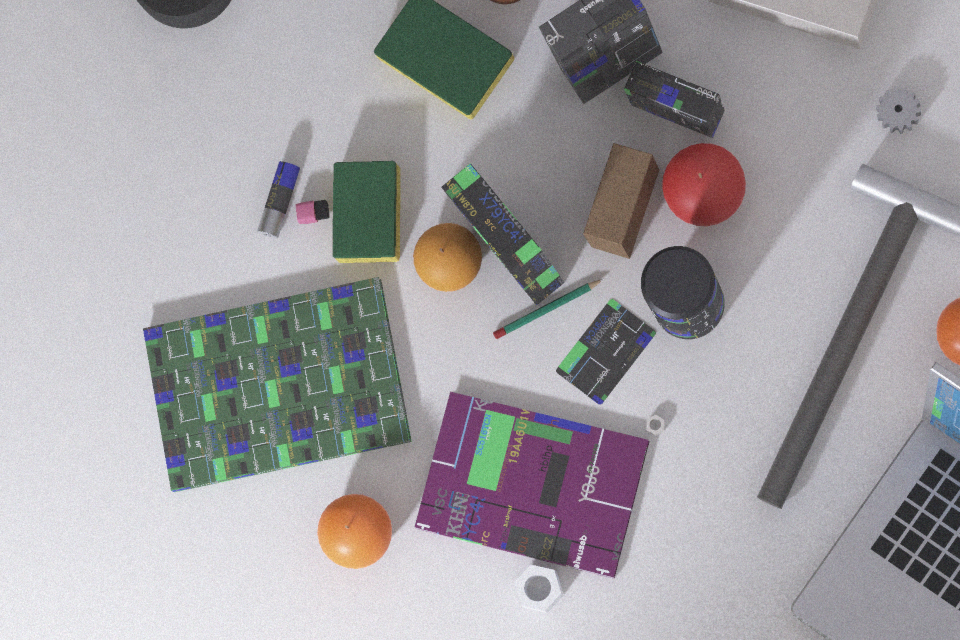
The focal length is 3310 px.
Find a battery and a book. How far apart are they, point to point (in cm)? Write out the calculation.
Battery: pixel (278, 199), depth ≈ 310.8 cm
Book: pixel (276, 385), depth ≈ 308.6 cm
Gap across the image ≈ 17.4 cm
Depth gap = 310.8 − 308.6 = 2.2 cm
Total distance = √(gap across the image² + depth gap²) = √(17.4² + 2.2²) = 17.5 cm
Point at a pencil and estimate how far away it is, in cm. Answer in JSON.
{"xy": [545, 309], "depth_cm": 306.6}
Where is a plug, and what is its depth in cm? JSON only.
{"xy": [312, 211], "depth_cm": 310.5}
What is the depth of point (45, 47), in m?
3.190
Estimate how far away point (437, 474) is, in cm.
305.3
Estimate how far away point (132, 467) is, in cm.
310.8
